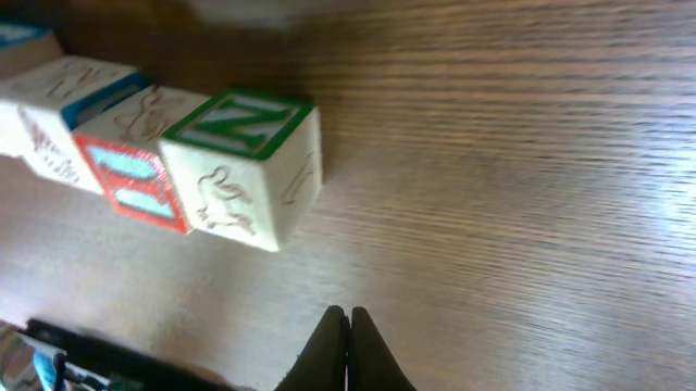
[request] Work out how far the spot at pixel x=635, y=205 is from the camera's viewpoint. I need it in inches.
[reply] Depth: 3 inches.
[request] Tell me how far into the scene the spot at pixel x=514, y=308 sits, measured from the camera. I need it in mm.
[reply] The depth is 122 millimeters.
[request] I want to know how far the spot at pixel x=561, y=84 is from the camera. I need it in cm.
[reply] 7 centimeters from the camera.
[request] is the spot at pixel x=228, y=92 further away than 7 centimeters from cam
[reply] Yep
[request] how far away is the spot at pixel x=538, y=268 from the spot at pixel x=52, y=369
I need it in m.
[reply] The distance is about 0.53 meters.
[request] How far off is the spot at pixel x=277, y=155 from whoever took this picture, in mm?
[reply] 80 millimeters or so.
